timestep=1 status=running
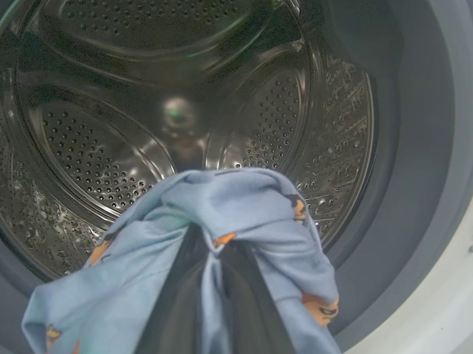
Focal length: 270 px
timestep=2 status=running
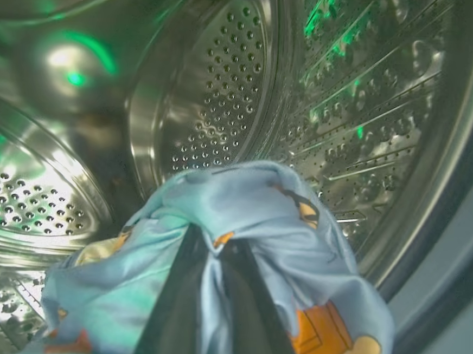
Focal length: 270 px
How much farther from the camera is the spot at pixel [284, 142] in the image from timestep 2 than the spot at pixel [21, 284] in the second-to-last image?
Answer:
0.140 m.
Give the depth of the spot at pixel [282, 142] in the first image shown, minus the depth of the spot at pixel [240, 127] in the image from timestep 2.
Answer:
0.156 m.
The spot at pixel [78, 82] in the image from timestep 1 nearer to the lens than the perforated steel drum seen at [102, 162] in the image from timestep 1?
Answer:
Yes.
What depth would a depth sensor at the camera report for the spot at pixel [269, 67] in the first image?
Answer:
0.414 m.
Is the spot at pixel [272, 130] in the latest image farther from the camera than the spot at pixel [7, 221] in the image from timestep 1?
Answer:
Yes.
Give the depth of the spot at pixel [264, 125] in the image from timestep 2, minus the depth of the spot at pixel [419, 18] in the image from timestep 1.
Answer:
0.210 m.
